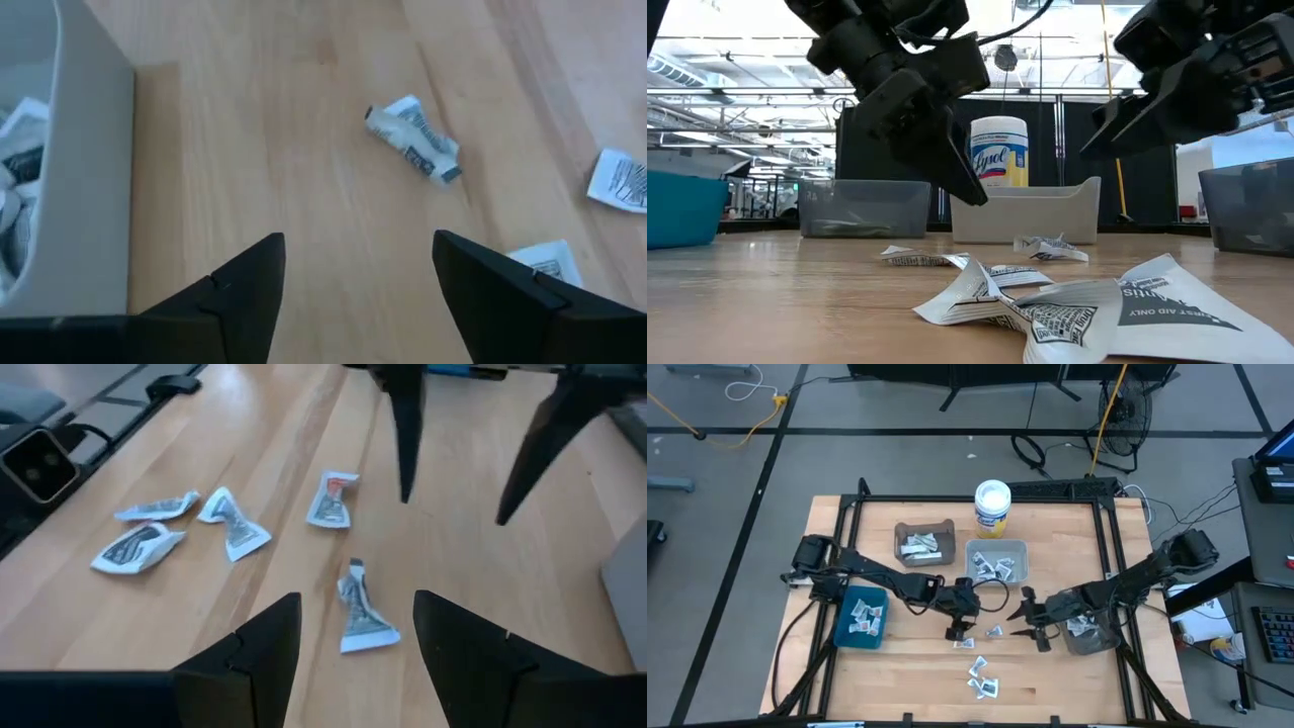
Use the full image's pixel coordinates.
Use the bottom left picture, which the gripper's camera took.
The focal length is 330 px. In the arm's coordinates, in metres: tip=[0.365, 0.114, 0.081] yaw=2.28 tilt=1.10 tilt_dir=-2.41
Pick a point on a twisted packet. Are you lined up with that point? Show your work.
Twisted packet: pixel (359, 614)
Going straight down, the gripper lands at: (352, 689)
Offset right in the picture ≈ 0.006 m
Offset up in the picture ≈ 0.042 m
Picture right, in the arm's axes = (cos(yaw), sin(yaw)) = (cos(2.28), sin(2.28)) = (-0.651, 0.759)
Picture up, in the arm's axes = (-sin(yaw), cos(yaw)) = (-0.759, -0.651)
Move = offset right * picture right + offset up * picture up = 0.006 * (-0.651, 0.759) + 0.042 * (-0.759, -0.651) = (-0.036, -0.023) m
Target = tip + move = (0.365, 0.114) + (-0.036, -0.023) = (0.329, 0.091) m
Length of the move = sqrt((-0.036)^2 + (-0.023)^2) = 0.043 m
Lined up (within 0.02 m)? 0.043 >= 0.02, so no
